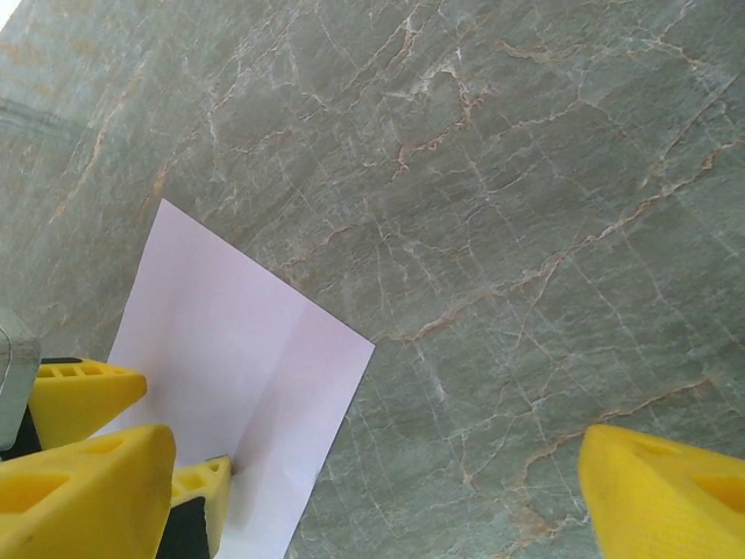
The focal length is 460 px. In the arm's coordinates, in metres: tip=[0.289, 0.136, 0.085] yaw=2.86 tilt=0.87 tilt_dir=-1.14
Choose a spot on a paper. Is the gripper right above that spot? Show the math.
Paper: pixel (252, 369)
Spot straight below the gripper: (510, 411)
Offset right in the picture ≈ -0.130 m
Offset up in the picture ≈ 0.010 m
Picture right, in the arm's axes = (cos(yaw), sin(yaw)) = (cos(2.86), sin(2.86)) = (-0.961, 0.278)
Picture up, in the arm's axes = (-sin(yaw), cos(yaw)) = (-0.278, -0.961)
Move = offset right × picture right + offset up × picture up = -0.130 × (-0.961, 0.278) + 0.010 × (-0.278, -0.961) = (0.122, -0.046) m
New position = tip + move = (0.289, 0.136) + (0.122, -0.046) = (0.411, 0.090) m
Length of the move = √(0.122² + (-0.046)²) = 0.130 m
Lined up (within 0.02 m)? 0.130 ≥ 0.02, so no
